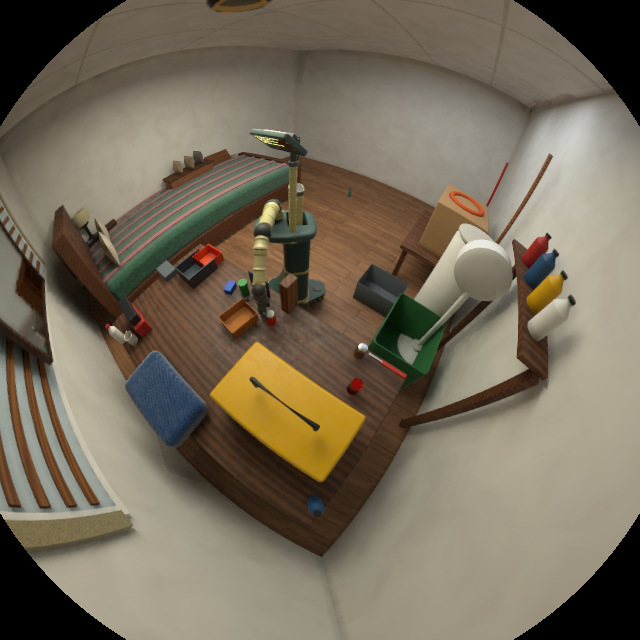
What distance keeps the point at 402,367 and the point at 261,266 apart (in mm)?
1256

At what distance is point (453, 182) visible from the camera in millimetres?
3346

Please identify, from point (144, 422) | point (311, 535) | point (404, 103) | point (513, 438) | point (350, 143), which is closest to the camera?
point (513, 438)

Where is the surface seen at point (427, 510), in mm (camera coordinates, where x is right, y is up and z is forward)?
(555, -984, 773)

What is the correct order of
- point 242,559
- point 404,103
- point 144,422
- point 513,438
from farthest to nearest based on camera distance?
point 404,103, point 144,422, point 242,559, point 513,438

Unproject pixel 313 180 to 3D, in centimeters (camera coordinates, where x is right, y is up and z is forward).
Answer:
(-13.4, 287.2, 402.9)

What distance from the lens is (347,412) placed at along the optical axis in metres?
0.897

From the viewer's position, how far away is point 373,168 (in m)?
4.160

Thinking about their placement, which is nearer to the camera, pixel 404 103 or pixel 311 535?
pixel 311 535

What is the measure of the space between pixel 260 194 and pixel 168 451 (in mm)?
3370

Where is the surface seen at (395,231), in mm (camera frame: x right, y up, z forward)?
(1213, 1421, 3293)

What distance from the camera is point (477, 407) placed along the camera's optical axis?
931 millimetres

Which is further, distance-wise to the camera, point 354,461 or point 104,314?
point 104,314

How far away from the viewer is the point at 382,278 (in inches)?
98.65

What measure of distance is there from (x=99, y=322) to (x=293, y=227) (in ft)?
9.823

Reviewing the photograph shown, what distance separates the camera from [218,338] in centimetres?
129.6

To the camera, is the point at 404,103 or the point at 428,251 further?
the point at 404,103

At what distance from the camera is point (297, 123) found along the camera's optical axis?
13.417ft

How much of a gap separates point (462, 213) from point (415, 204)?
2604 mm

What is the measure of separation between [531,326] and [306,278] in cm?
164.1

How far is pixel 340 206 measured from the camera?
138.82 inches

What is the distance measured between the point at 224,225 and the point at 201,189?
79.1cm

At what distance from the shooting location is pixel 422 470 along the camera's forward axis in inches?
44.28
